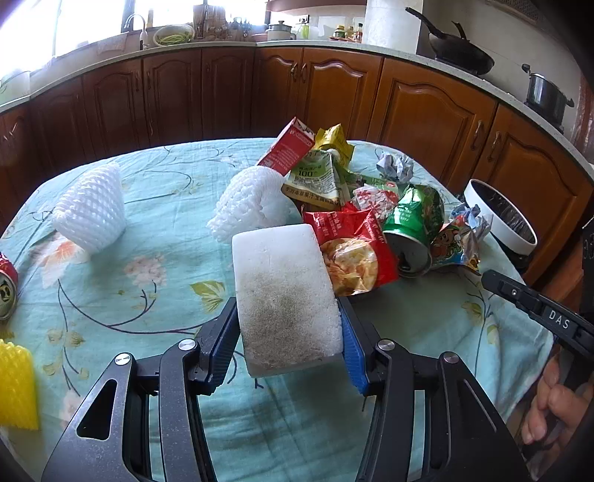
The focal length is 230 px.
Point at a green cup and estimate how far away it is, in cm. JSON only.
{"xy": [412, 226], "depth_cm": 15.5}
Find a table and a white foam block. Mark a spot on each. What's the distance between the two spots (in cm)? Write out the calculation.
Table: at (156, 260), depth ≈ 17.4 cm
White foam block: at (284, 293), depth ≈ 10.2 cm
Gap across the image ≈ 11.1 cm
Depth gap = 17.4 - 10.2 = 7.2 cm
Total distance = sqrt(gap across the image^2 + depth gap^2) = sqrt(11.1^2 + 7.2^2) = 13.2 cm
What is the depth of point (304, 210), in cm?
19.0
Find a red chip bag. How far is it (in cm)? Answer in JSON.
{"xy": [349, 245], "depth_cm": 15.2}
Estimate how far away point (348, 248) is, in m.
0.15
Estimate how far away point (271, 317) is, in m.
0.09
